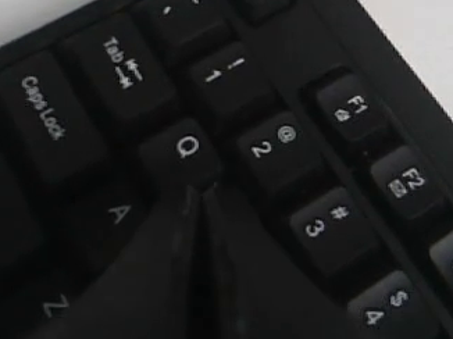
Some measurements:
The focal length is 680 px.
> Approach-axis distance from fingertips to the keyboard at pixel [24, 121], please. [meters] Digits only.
0.030
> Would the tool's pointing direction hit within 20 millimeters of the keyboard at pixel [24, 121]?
no
